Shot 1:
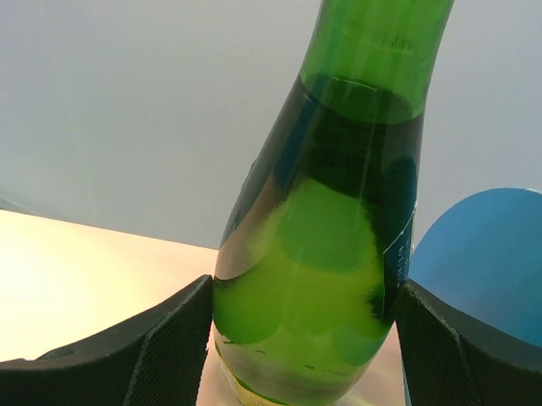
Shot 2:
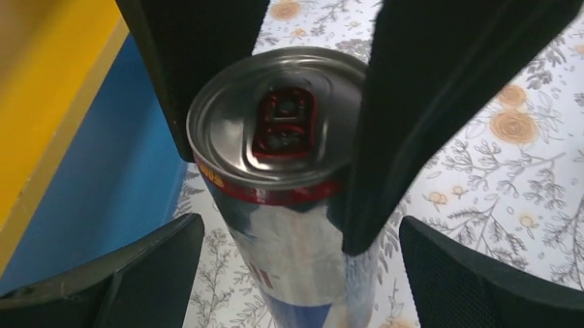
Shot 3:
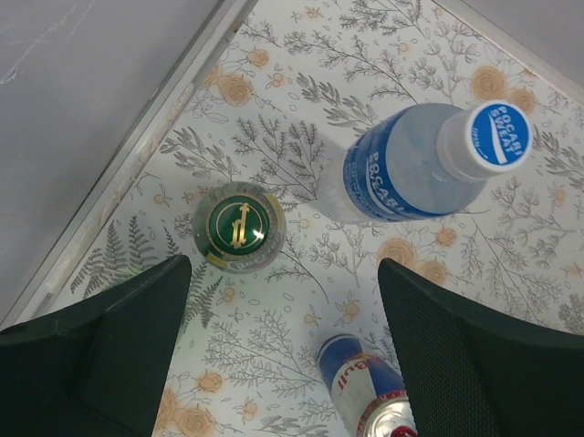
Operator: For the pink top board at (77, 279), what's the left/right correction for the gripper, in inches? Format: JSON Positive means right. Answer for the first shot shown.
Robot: {"right_in": -4.9}
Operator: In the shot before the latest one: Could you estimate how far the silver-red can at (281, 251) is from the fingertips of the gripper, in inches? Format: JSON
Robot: {"value_in": 1.9}
